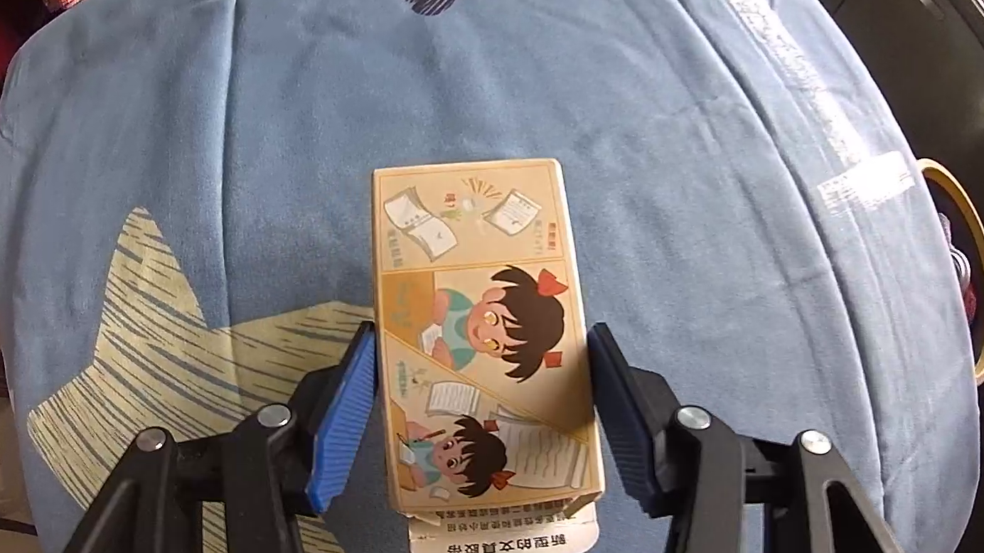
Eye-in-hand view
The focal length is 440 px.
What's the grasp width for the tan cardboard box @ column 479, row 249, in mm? Just about 52mm.
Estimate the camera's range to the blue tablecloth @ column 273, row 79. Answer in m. 0.189m, roughly.
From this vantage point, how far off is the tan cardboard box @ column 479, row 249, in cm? I'd say 11.3cm.
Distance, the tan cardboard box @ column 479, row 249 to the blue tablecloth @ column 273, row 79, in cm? It's about 15.0cm.
